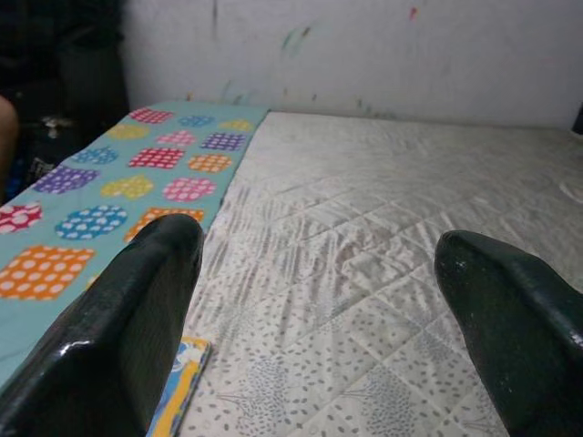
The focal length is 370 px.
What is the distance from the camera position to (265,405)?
0.45 meters

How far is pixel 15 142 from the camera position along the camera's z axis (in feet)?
3.61

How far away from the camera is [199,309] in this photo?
1.892 feet

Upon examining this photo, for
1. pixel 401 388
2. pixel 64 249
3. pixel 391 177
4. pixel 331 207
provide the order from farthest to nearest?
pixel 391 177, pixel 331 207, pixel 64 249, pixel 401 388

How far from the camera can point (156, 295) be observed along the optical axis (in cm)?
7.2

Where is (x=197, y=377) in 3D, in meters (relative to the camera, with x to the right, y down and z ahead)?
(-0.124, 0.201, 0.472)

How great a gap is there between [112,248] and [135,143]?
527mm

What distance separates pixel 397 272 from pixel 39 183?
859 mm

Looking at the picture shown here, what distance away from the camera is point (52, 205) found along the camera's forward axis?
826 millimetres

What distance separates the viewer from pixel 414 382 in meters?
0.48

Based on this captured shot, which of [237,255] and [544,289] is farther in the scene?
[237,255]

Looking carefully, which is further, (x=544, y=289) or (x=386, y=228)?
(x=386, y=228)

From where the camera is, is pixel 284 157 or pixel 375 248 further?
pixel 284 157

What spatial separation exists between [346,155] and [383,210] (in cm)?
33.7

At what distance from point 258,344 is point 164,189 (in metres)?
0.53

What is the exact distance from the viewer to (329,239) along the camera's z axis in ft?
2.46

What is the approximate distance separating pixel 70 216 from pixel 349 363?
2.154ft

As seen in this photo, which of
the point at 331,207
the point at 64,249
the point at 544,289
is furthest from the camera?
the point at 331,207

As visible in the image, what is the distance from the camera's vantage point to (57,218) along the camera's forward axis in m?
0.79

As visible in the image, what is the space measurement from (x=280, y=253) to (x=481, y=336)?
0.63m

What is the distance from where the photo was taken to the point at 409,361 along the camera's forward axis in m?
0.51

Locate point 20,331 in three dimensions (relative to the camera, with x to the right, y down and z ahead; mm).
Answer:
(-387, 160, 525)

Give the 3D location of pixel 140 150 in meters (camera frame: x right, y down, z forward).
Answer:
(-0.453, -0.200, 1.095)
